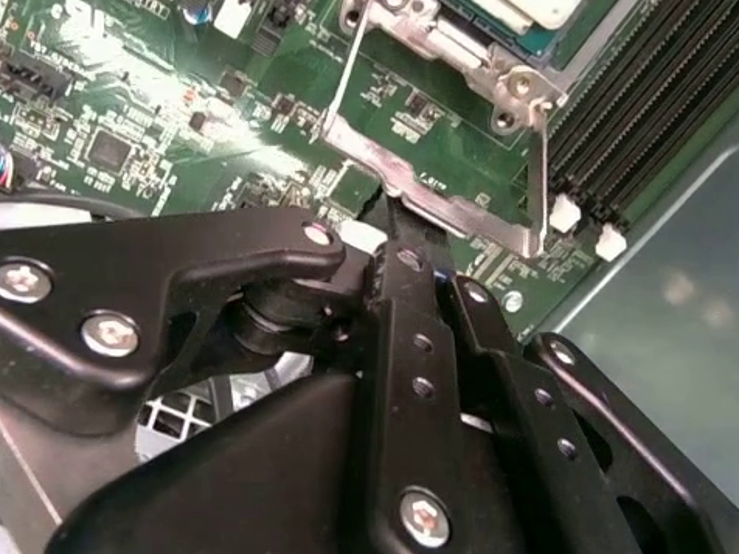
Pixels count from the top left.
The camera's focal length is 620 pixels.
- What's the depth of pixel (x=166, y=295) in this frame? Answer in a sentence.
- Pixel (x=166, y=295) is at a depth of 3.2 inches.
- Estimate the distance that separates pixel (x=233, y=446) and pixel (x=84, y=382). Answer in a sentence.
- A string stretched from pixel (x=233, y=446) to pixel (x=84, y=382) would measure 0.7 inches.
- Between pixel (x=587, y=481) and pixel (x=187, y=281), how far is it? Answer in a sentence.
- As the crow flies, pixel (x=187, y=281) to pixel (x=587, y=481) is 2.4 inches.
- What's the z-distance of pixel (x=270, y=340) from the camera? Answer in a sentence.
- Pixel (x=270, y=340) has a depth from the camera of 4.3 inches.
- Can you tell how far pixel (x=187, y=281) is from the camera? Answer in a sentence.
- The z-distance from the camera to pixel (x=187, y=281) is 3.4 inches.
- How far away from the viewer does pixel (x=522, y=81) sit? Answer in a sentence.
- The distance from the camera to pixel (x=522, y=81) is 7.1 inches.
